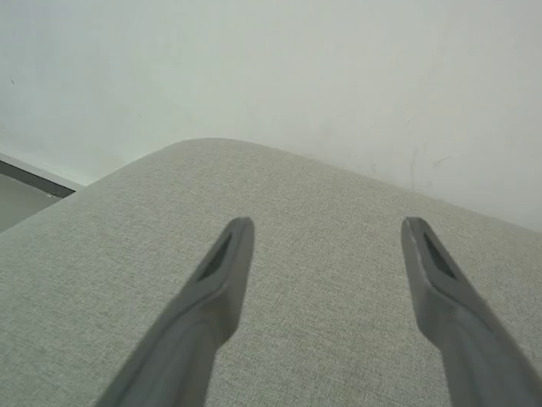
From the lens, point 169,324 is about 3.1 inches away.
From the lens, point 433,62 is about 18.2 inches away.
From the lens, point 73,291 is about 10.8 inches away.
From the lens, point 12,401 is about 8.5 inches away.
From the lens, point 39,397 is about 8.5 inches away.
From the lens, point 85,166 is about 35.5 inches away.
